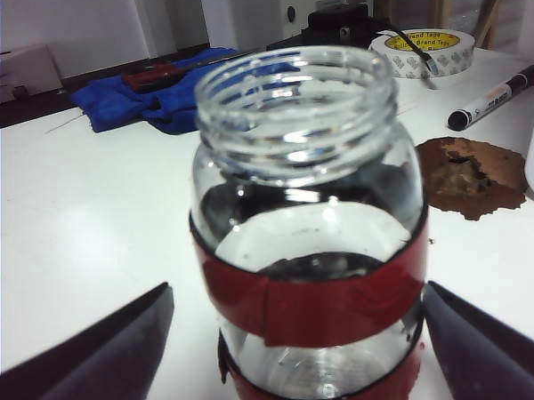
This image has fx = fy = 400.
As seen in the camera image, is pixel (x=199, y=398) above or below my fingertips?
Pixel (x=199, y=398) appears below the fingertips in the camera image.
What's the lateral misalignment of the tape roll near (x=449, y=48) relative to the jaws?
It's 0.176m to the right.
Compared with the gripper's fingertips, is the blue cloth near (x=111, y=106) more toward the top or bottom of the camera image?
The blue cloth near (x=111, y=106) is closer to the top edge than the gripper's fingertips.
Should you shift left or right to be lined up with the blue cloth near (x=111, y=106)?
For the blue cloth, it's left.
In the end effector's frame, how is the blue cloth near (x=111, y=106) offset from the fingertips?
It's 0.185m to the left, 0.070m down and 0.341m forward in the gripper's frame.
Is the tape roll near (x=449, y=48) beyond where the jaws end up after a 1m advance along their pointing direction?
No.
